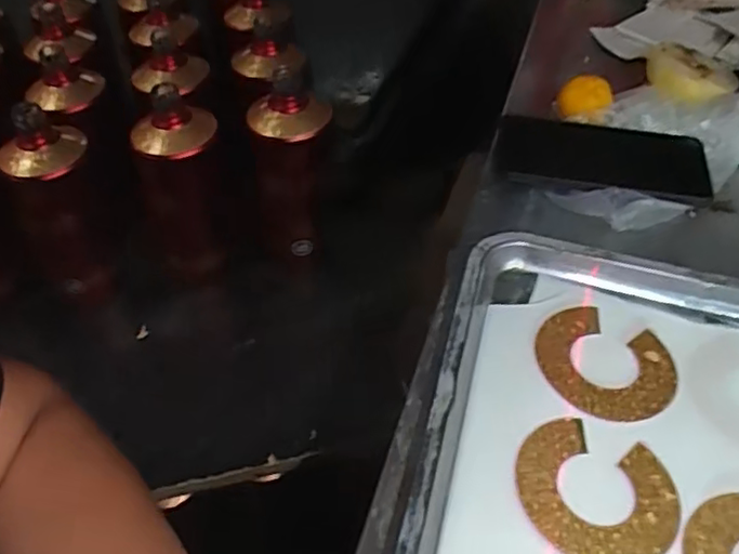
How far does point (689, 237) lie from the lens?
1.727ft

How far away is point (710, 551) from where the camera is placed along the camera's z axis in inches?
14.32

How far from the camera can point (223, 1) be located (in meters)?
0.805

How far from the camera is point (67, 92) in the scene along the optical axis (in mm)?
643

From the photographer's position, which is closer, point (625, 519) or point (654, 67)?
point (625, 519)

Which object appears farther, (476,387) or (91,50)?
(91,50)

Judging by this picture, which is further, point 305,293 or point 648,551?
point 305,293

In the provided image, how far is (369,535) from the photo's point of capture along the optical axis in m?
0.354

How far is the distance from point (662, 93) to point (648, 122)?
0.120 ft

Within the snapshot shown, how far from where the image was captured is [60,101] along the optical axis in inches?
25.07

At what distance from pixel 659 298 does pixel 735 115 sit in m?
0.213

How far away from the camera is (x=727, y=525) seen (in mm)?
373

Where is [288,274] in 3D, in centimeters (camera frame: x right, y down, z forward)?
(-8.5, -0.3, 69.9)

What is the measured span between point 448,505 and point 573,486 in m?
0.074

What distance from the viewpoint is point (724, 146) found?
579 mm

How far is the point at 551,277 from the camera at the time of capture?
0.485 metres

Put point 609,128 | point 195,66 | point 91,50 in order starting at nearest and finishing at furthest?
point 609,128 < point 195,66 < point 91,50

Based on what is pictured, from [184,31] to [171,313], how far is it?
1.067 ft

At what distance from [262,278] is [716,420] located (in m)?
0.434

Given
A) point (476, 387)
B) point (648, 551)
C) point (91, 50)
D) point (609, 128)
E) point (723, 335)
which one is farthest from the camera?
point (91, 50)

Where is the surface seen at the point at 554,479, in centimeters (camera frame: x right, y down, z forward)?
(10.2, 11.2, 38.5)

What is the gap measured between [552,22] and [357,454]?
2.137 ft

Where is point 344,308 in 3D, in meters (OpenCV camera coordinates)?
(-0.027, 0.034, 0.710)
